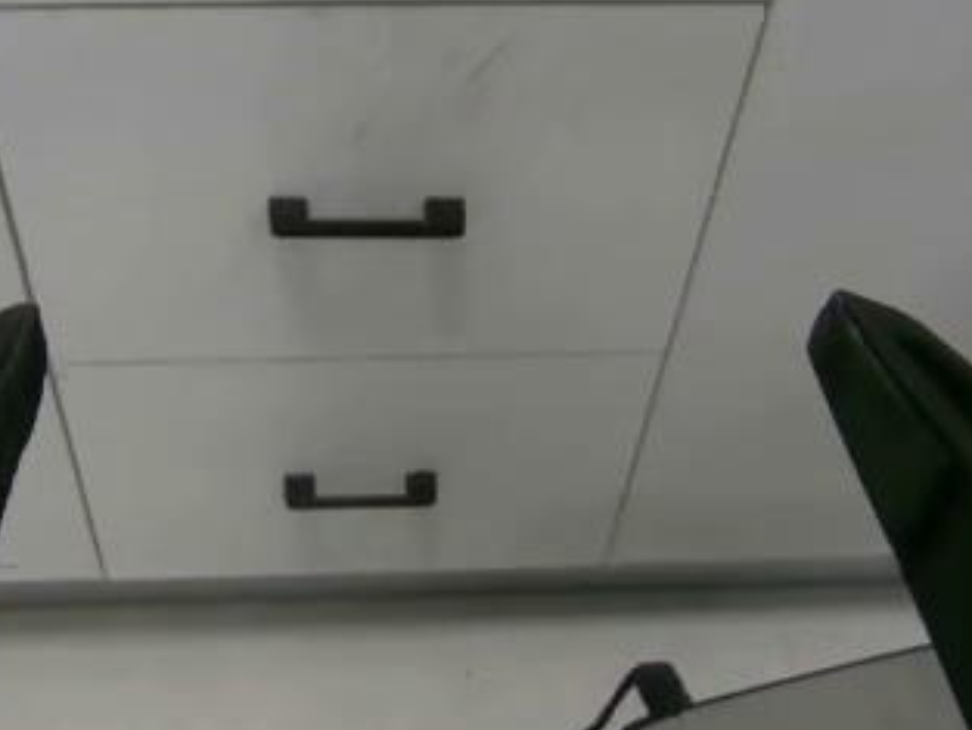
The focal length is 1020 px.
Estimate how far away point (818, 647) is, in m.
0.83
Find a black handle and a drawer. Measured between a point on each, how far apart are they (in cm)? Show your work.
Black handle: pixel (439, 225), depth ≈ 52.6 cm
Drawer: pixel (541, 113), depth ≈ 50.3 cm
Offset across the image ≈ 7.2 cm
Depth offset = 52.6 - 50.3 = 2.3 cm
Distance = sqrt(offset across the image^2 + depth offset^2) = sqrt(7.2^2 + 2.3^2) = 7.6 cm
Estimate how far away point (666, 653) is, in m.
0.82
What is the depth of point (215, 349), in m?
0.60
